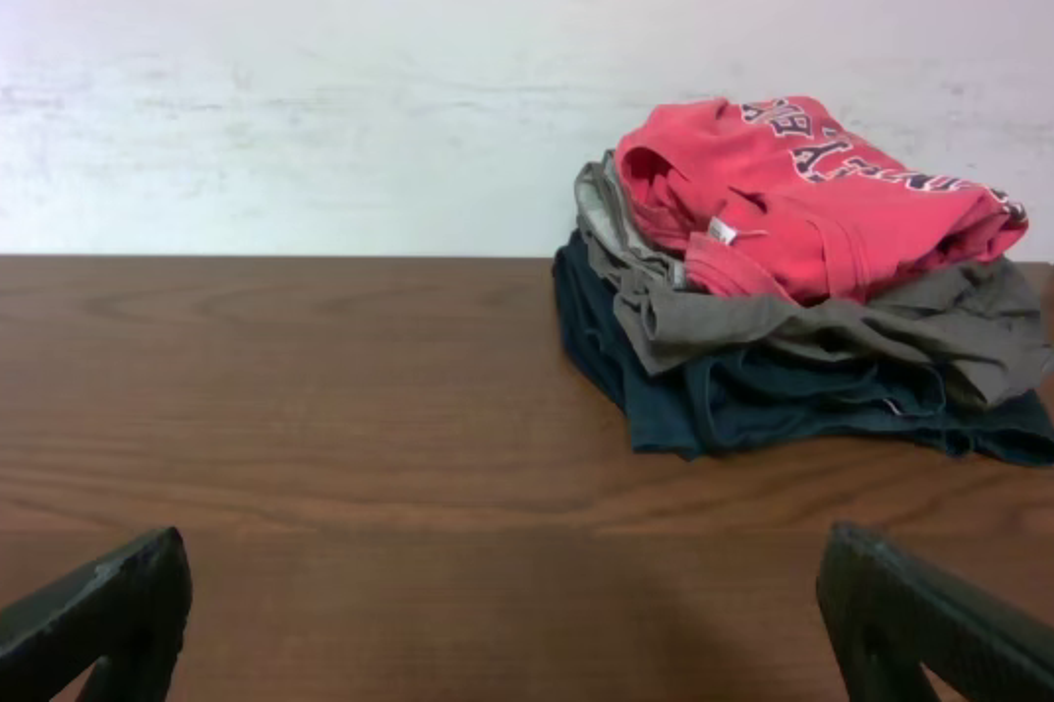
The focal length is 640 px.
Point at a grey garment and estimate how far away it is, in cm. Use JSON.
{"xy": [958, 321], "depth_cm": 34.8}
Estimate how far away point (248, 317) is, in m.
0.514
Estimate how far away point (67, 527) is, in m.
0.321
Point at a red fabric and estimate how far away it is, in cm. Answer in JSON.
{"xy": [761, 164], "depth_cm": 41.2}
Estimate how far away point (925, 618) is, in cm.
7.3
